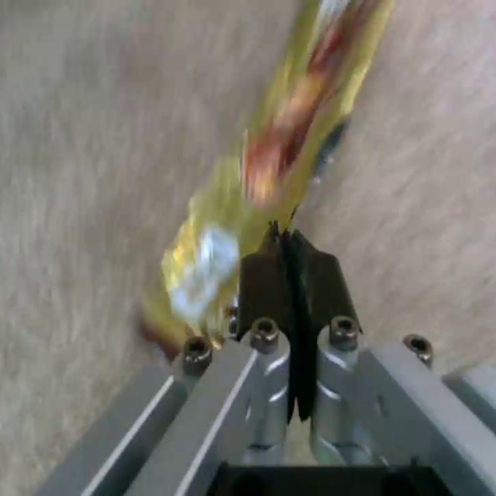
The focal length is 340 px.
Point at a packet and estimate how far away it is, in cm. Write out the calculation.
Pixel: (255, 190)
Edge pixels: (235, 151), (305, 191)
Apparent size = sqrt((305 - 235)^2 + (191 - 151)^2) = 81 px
Real size ≈ 3.8 cm
Depth = focal length * real size / apparent size = 340 * 3.8 / 81 = 16.0 cm
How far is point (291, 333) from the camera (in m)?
0.097
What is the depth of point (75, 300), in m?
0.147
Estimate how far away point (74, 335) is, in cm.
14.2
